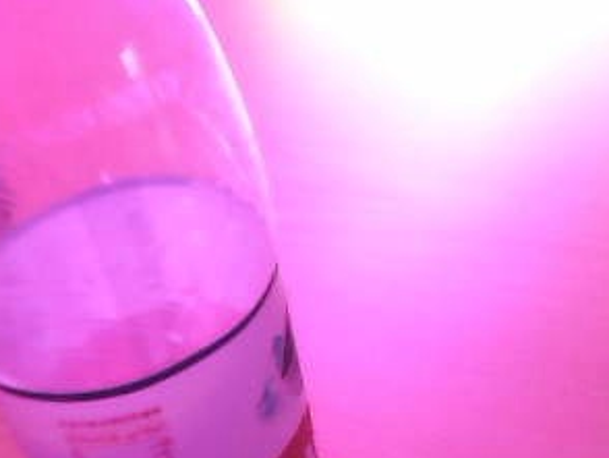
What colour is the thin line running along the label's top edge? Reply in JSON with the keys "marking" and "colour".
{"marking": "thin line", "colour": "dark purple"}
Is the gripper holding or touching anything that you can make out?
No gripper visible, so can't tell
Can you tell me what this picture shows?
A close-up of a clear, labelled bottle with liquid inside, against a plain surface, all under a strong pink-magenta tint with a bright glare at the top right.
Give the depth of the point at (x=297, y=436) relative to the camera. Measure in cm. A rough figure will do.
19
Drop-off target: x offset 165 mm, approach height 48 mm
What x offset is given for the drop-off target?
165 mm
